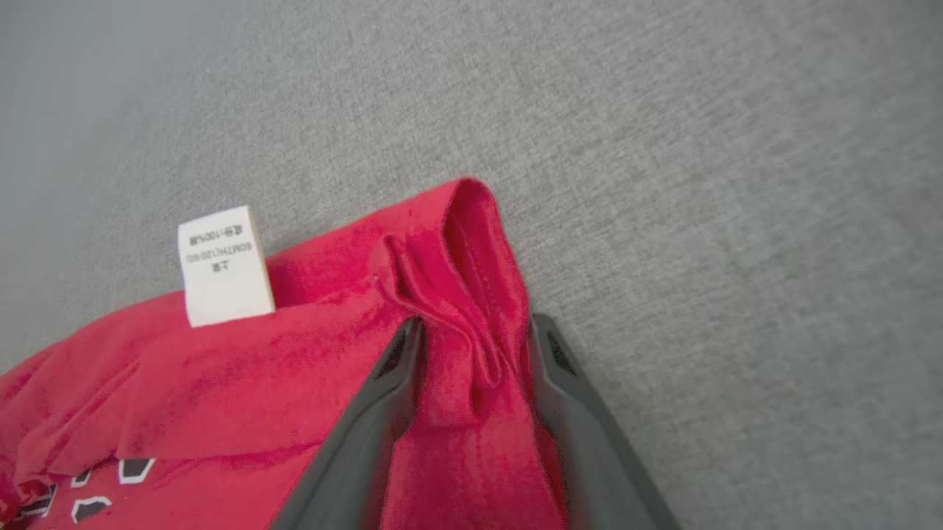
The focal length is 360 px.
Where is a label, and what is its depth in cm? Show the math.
Pixel: (227, 288)
Edges: (210, 214), (233, 319)
Span in the image = sqrt((233 - 210)**2 + (319 - 214)**2) = 107 px
Real span ~ 3.1 cm
Depth = focal length * real span / span in the image = 360 * 3.1 / 107 = 10.4 cm
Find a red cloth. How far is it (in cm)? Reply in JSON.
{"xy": [217, 398], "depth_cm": 10.9}
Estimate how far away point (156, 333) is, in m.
0.120
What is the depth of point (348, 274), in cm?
10.9
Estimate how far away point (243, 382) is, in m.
0.108
